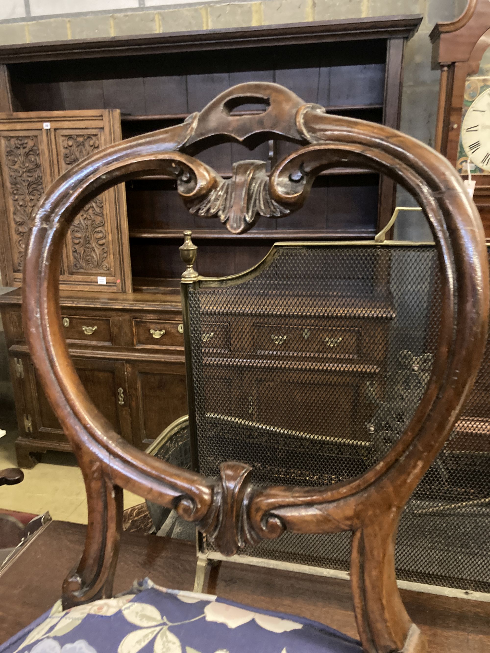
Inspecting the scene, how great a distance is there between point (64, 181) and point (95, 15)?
2.38 meters

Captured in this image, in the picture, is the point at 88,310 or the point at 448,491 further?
the point at 88,310

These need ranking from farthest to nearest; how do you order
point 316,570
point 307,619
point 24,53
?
point 24,53 → point 316,570 → point 307,619

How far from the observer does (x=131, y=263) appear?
2541mm

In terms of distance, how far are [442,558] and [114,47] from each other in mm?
2151

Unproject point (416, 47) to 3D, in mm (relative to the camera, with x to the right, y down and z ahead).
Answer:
(757, -1228, 2049)

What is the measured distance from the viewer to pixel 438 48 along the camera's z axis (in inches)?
66.7

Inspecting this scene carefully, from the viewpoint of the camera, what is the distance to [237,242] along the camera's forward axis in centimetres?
239

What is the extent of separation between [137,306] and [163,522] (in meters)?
1.19

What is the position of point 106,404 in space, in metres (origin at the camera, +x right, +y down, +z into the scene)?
(-0.67, 0.38, 2.26)

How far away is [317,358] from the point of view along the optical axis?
99cm

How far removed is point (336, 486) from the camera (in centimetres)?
39

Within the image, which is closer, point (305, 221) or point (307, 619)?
point (307, 619)

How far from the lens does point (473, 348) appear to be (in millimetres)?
319

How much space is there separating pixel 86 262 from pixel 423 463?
2075mm

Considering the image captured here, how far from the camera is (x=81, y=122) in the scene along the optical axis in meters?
2.00

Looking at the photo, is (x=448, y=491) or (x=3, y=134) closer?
(x=448, y=491)

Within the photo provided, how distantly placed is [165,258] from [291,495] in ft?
7.50

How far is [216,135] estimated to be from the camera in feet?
1.32

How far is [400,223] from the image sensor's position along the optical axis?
88.3 inches

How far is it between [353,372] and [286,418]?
154mm

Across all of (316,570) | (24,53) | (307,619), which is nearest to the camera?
(307,619)

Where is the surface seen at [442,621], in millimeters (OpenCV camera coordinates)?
(274, 409, 646)
